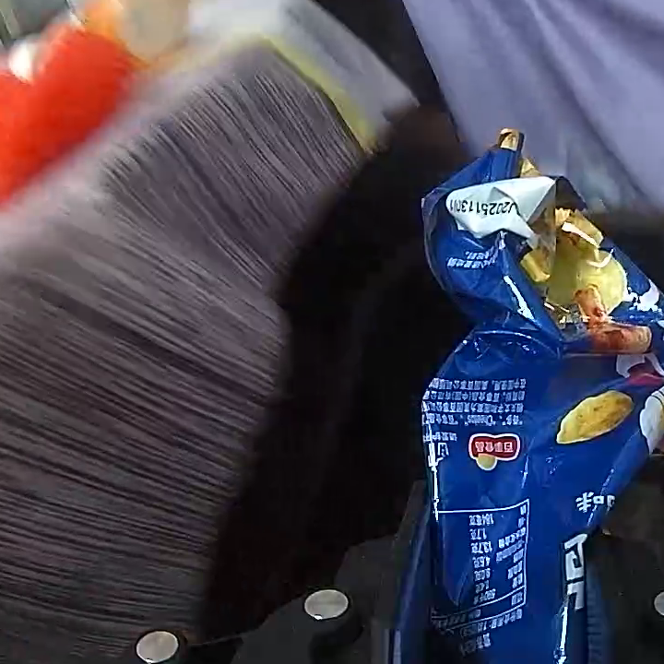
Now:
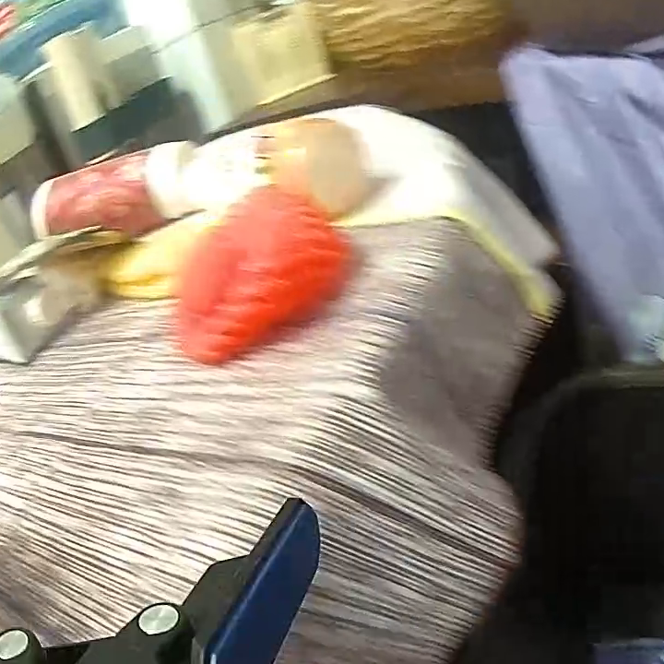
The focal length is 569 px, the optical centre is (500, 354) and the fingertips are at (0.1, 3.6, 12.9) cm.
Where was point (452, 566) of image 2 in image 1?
[189, 399]
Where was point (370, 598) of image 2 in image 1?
[88, 438]
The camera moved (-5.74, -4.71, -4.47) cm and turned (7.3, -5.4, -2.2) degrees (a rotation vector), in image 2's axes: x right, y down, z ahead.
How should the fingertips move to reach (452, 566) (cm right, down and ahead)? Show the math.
Match in image 1: (189, 399)
Lens distortion: too large to triangulate
Depth ≈ 19.3 cm
Right of the camera ≈ -1.7 cm
Down from the camera ≈ 7.6 cm
From the fingertips = (right, down, depth) - fingertips = (-1.7, 7.6, 19.3) - (0.1, 3.6, 12.9) = (-1.8, 4.0, 6.4) cm
Between the fingers? no
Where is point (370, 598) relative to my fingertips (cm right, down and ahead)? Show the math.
Match in image 1: (88, 438)
Lens distortion: too large to triangulate
Depth ≈ 17.6 cm
Right of the camera ≈ -4.4 cm
Down from the camera ≈ 8.3 cm
From the fingertips = (right, down, depth) - fingertips = (-4.4, 8.3, 17.6) - (0.1, 3.6, 12.9) = (-4.5, 4.7, 4.7) cm
Between the fingers? no
